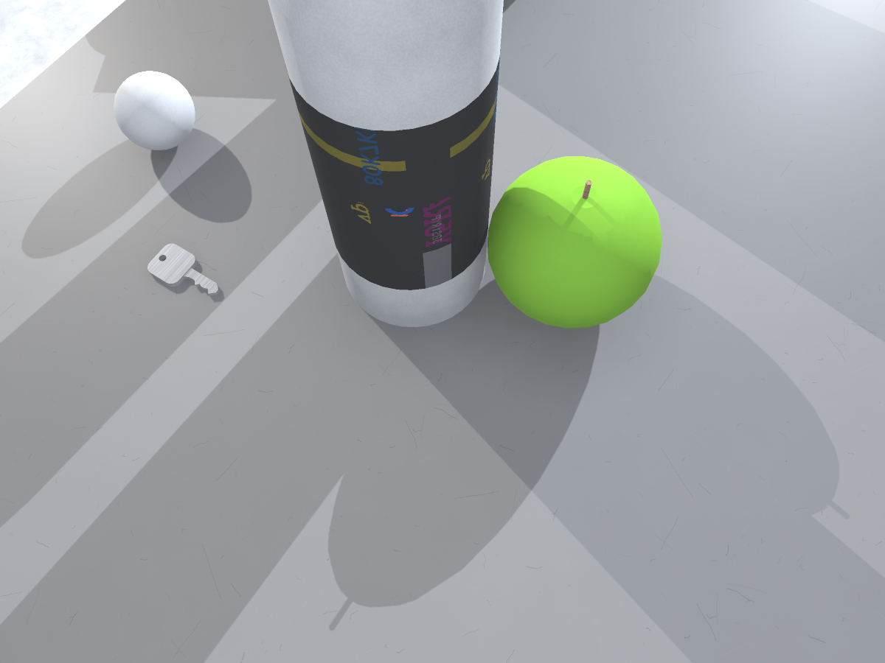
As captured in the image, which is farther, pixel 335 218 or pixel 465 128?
pixel 335 218

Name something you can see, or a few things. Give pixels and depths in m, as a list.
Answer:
- ball (154, 110): 0.398 m

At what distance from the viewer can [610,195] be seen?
0.32 metres

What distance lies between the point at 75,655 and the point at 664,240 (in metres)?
0.34

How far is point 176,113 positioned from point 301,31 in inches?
8.52

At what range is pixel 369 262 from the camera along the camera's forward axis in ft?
1.08

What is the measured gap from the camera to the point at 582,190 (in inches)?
12.75

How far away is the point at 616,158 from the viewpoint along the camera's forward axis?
425 mm

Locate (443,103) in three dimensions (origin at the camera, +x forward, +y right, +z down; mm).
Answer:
(240, 0, -74)

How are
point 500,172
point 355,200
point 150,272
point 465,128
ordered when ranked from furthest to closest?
1. point 500,172
2. point 150,272
3. point 355,200
4. point 465,128

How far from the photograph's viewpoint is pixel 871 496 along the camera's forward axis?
0.34 metres

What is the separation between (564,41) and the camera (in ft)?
1.52

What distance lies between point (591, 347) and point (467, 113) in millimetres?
161

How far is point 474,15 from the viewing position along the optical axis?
218mm

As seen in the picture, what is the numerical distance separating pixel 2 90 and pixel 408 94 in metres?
1.81

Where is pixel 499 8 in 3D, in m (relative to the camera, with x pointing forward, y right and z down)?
(0.232, 0.018, -0.101)

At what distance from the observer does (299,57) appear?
231 mm

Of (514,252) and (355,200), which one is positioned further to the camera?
(514,252)
